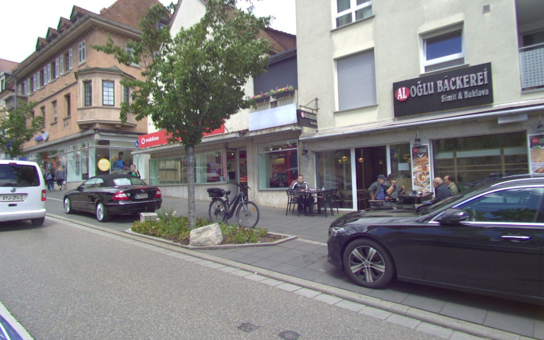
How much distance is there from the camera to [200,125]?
7928mm

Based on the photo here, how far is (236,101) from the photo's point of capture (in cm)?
796

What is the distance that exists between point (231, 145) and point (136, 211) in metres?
5.67

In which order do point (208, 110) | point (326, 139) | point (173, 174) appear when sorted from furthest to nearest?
point (173, 174) > point (326, 139) > point (208, 110)

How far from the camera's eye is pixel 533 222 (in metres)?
4.66

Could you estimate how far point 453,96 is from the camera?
876 centimetres

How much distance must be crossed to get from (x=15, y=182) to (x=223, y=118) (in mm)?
5699

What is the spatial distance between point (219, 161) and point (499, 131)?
37.9 ft

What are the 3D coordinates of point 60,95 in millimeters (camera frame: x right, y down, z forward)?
(-15336, -5273, 22893)

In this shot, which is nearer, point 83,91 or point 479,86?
point 479,86

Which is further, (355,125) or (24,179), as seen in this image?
(355,125)

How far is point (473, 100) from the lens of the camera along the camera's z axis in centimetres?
853

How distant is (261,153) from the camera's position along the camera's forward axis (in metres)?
13.2

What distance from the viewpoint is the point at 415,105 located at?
370 inches

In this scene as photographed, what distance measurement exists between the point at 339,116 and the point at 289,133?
2162mm

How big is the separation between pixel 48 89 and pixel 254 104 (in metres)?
23.5

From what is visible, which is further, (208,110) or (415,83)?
(415,83)

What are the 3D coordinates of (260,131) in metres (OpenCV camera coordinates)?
(-0.46, -1.52, 13.16)

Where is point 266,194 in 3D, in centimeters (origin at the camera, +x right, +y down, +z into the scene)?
(-22, 93, 1308)

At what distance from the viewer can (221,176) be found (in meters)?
16.3

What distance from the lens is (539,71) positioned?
25.8 feet

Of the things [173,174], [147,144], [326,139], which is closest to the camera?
[326,139]

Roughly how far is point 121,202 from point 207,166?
6.97m
